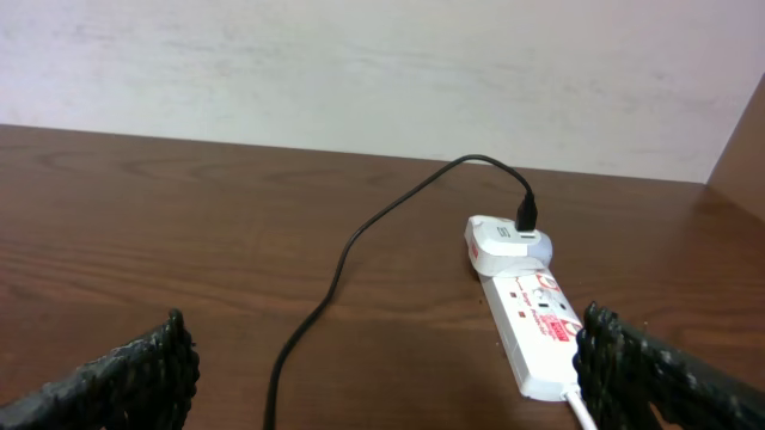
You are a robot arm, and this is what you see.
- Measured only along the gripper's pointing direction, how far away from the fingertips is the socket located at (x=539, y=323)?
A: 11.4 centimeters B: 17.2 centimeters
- B
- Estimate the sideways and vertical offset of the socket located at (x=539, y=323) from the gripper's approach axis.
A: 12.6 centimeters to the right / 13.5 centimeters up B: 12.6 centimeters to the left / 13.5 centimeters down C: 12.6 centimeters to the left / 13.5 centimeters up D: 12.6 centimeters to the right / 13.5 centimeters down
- D
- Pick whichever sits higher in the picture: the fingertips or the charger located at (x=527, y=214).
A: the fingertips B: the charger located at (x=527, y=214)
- B
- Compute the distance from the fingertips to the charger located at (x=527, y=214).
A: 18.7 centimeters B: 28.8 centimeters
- B
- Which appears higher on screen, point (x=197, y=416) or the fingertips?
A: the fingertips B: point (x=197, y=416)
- A
